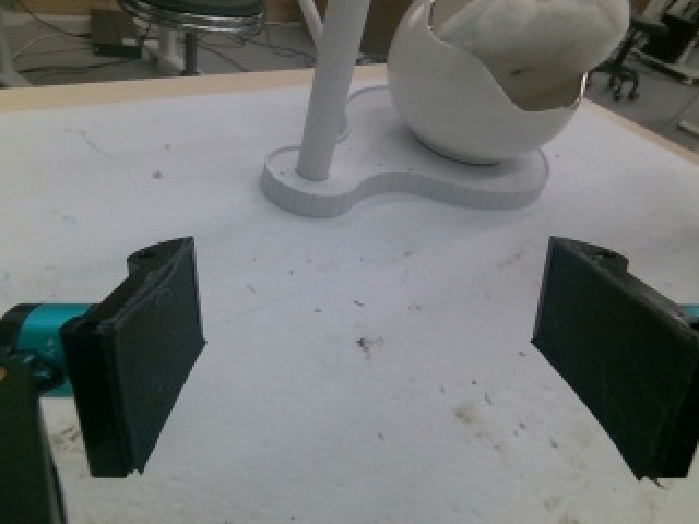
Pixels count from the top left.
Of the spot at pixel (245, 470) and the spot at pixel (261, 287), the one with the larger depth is the spot at pixel (261, 287).
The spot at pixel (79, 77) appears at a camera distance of sixty-five inches.
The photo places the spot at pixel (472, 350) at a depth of nine inches.
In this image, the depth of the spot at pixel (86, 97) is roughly thirteen inches.
